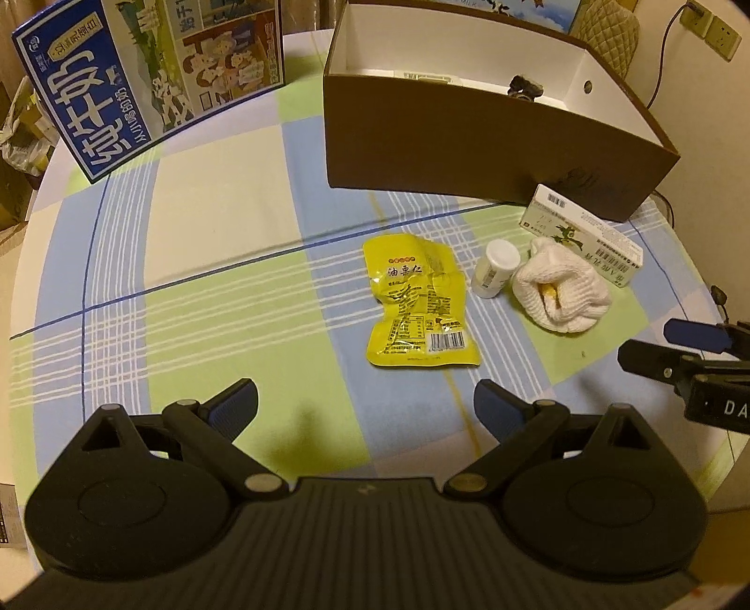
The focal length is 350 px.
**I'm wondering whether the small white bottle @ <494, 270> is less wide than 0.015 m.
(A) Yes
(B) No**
(B)

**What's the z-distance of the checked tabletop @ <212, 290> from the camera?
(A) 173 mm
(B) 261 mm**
(B)

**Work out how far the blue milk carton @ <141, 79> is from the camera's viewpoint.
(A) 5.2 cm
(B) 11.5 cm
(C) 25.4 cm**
(C)

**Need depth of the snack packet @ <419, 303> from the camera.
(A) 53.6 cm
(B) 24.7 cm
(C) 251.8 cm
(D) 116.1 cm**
(B)

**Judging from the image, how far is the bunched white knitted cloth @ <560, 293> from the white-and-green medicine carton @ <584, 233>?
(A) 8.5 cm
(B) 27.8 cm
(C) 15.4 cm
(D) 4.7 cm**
(A)

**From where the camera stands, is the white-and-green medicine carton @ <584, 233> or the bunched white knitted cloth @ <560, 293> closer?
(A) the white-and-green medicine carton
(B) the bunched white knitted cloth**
(B)

